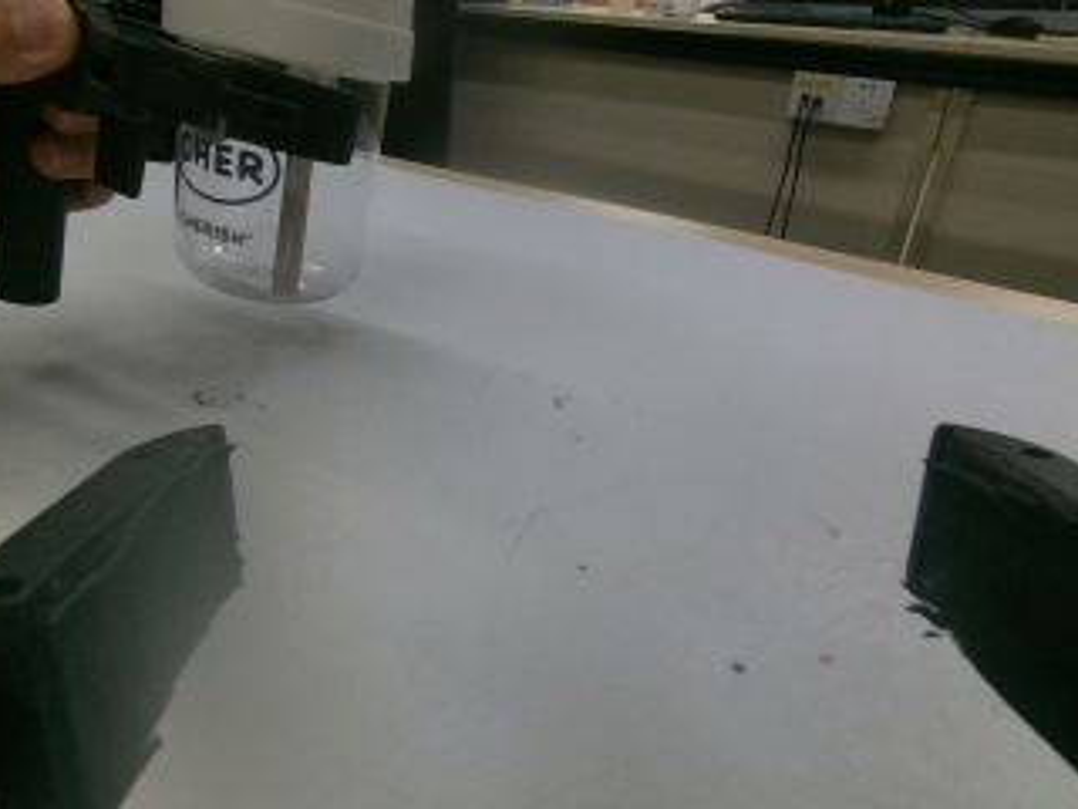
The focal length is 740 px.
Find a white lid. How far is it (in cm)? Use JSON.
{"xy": [348, 38], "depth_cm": 24.1}
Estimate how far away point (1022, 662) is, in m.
0.07
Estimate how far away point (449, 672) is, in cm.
16.7
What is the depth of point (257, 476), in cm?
22.8
